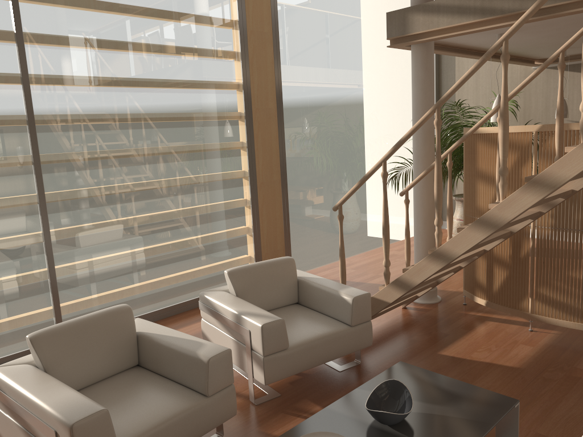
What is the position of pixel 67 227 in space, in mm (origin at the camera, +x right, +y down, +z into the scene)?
(-1831, 77, 4127)

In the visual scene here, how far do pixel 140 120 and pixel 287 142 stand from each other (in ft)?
6.04

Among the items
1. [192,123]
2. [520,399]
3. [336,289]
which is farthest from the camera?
[192,123]

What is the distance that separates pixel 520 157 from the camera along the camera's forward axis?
12.9 feet

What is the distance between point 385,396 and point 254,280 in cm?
143

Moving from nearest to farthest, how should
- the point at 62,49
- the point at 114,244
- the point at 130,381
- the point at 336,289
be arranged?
1. the point at 130,381
2. the point at 336,289
3. the point at 62,49
4. the point at 114,244

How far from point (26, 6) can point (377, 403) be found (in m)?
3.70

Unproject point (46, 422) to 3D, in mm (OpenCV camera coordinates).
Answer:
(-1056, 880, 2176)

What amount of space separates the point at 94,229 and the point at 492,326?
3.45 m

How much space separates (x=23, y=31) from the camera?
3782 mm

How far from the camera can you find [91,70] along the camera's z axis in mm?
4162

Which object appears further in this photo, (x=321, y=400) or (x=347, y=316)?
(x=347, y=316)

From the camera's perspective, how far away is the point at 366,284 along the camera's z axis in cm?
553

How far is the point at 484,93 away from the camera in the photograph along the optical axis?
7.50m

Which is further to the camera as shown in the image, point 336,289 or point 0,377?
point 336,289

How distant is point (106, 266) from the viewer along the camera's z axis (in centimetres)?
439

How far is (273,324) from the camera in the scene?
3.02 metres

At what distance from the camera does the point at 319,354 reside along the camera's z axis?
325cm

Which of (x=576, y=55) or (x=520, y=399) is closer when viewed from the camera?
(x=520, y=399)

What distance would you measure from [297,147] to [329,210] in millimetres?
975

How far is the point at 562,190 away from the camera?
11.4ft

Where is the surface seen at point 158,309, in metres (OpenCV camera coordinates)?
(-1.26, 0.86, 4.78)

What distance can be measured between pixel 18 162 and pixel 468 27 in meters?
3.69
